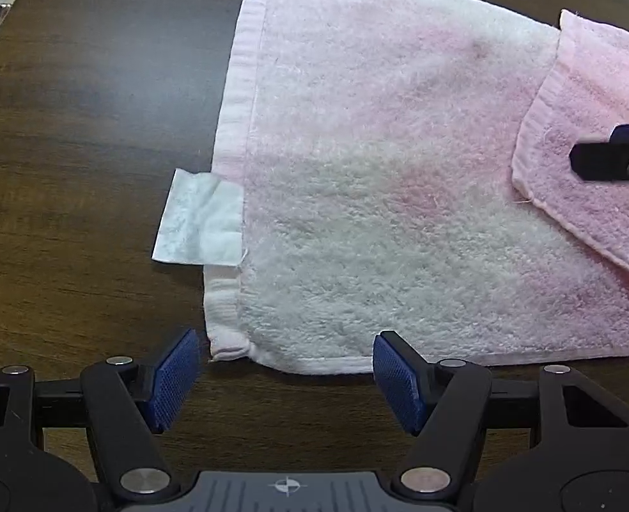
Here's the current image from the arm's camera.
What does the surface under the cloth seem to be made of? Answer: It seems to be made of dark brown wood.
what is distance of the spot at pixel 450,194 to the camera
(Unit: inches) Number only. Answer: 8.6
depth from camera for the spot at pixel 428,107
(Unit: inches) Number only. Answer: 9.3
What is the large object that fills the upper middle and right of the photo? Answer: It is a fluffy towel with pink and whitish patches.
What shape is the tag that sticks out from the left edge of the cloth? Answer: The tag is roughly rectangular.
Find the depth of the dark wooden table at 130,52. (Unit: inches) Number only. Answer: 8.5
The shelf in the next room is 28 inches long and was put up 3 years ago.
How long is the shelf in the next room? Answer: 28 inches
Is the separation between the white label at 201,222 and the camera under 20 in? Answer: Yes
